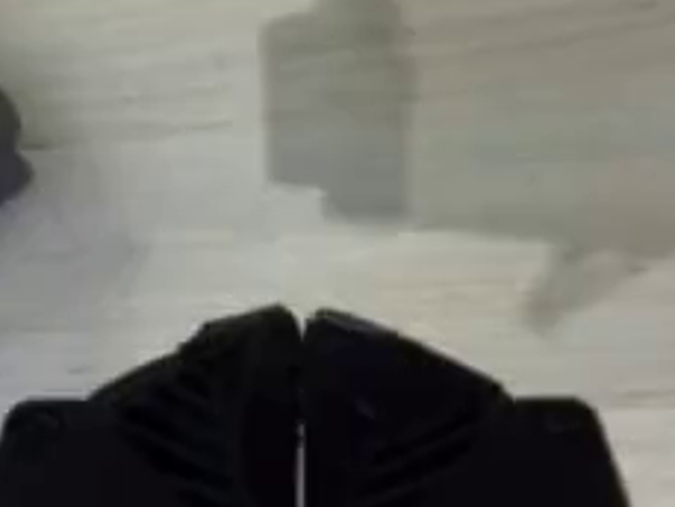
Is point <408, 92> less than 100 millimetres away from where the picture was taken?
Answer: Nope
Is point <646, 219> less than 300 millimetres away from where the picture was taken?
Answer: Yep
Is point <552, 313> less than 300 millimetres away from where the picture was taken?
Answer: Yep
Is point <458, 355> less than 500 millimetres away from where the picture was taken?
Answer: Yep
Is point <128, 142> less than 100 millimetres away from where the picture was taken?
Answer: Nope
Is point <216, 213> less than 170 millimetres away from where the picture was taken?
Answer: Nope
